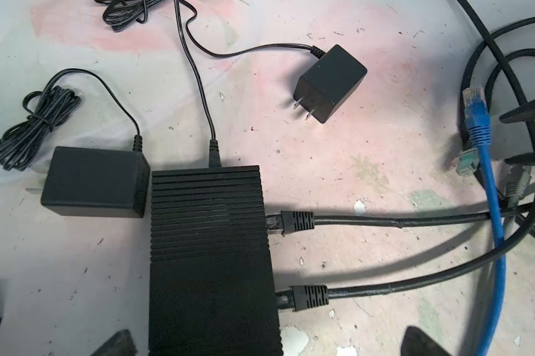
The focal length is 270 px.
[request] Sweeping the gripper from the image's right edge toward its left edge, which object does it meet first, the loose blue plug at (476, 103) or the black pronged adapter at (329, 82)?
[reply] the loose blue plug
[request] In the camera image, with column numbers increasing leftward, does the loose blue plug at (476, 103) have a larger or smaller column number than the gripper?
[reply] smaller
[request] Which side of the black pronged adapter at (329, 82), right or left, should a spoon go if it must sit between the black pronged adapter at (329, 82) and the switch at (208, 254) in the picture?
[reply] left
